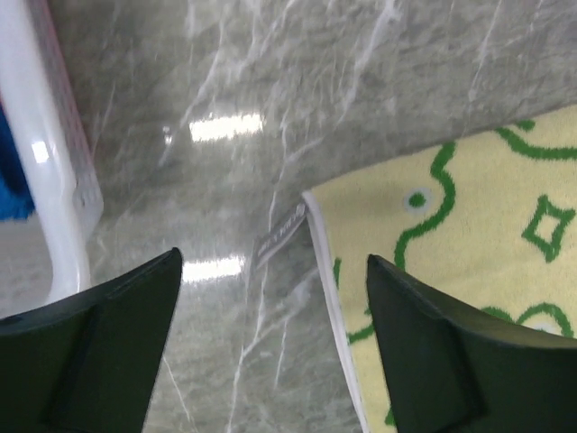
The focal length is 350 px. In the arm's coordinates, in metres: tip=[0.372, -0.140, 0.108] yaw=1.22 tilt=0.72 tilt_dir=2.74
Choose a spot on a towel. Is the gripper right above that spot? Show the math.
Towel: at (471, 214)
Spot straight below the gripper: (273, 222)
Error right in the image: about 0.138 m
Error up in the image: about 0.007 m
Image right, in the arm's axes = (cos(yaw), sin(yaw)) = (cos(1.22), sin(1.22)) = (0.344, 0.939)
Image up, in the arm's axes = (-sin(yaw), cos(yaw)) = (-0.939, 0.344)
Move = error right * image right + error up * image up = 0.138 * (0.344, 0.939) + 0.007 * (-0.939, 0.344) = (0.041, 0.132) m
Goal = tip + move = (0.372, -0.140) + (0.041, 0.132) = (0.413, -0.008) m
Distance to move = sqrt(0.041^2 + 0.132^2) = 0.138 m
Lined up (within 0.02 m)? 0.138 >= 0.02, so no
